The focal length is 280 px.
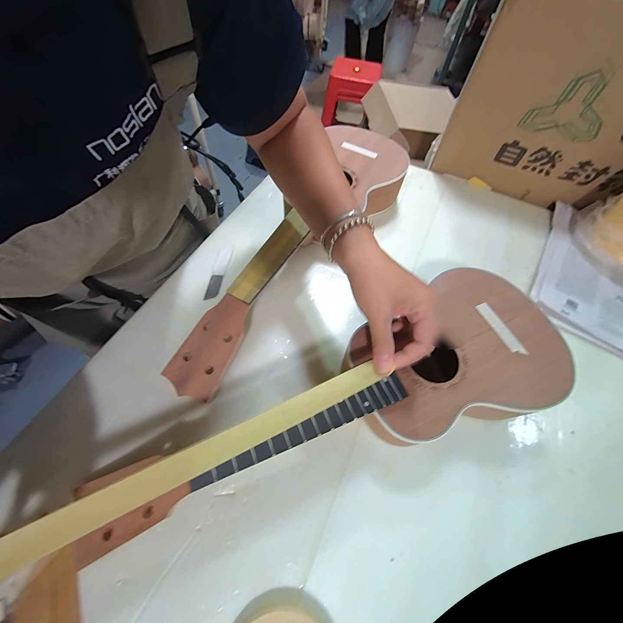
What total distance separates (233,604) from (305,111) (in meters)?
0.465

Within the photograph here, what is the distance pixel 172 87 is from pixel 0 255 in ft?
0.522

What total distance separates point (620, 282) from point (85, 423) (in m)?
0.772

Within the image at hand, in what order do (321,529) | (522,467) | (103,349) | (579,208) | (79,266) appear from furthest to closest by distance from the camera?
1. (579,208)
2. (103,349)
3. (522,467)
4. (321,529)
5. (79,266)

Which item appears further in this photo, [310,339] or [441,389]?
[310,339]

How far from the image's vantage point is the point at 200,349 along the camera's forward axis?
32.1 centimetres

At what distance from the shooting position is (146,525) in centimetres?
23.4

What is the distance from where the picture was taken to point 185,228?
0.411 metres

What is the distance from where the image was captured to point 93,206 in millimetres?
192

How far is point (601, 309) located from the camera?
0.403 metres

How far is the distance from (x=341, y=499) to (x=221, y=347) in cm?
20.5

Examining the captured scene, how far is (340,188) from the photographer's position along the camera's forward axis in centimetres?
27.3

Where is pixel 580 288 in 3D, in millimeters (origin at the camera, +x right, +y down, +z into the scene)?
(419, -36, 429)

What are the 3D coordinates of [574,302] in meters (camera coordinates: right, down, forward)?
(0.395, -0.013, 0.414)

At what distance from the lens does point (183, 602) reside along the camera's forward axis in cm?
23.9

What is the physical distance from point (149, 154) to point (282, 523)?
0.337 m

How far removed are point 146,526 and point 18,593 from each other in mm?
117

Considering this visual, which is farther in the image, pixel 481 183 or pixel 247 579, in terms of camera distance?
pixel 481 183

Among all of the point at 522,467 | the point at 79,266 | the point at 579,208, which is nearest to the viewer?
the point at 79,266

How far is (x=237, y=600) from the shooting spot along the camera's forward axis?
0.238 metres

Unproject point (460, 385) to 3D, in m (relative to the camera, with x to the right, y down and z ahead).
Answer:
(0.150, 0.075, 0.279)

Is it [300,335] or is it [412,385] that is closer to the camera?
[412,385]

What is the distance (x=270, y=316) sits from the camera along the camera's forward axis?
0.374m
